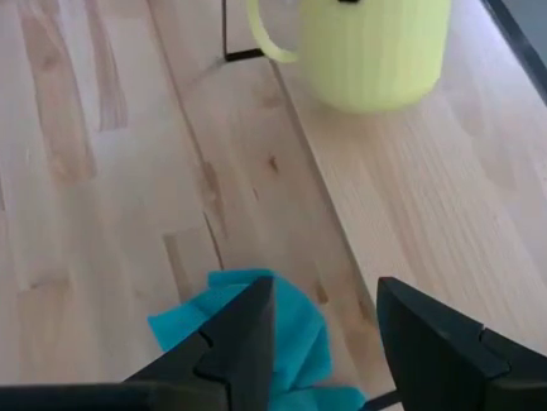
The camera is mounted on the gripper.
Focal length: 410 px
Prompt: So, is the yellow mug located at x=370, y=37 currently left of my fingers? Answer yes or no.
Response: no

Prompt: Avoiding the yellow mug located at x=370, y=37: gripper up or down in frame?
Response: down

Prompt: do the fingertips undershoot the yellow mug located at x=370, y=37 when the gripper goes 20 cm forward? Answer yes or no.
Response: no

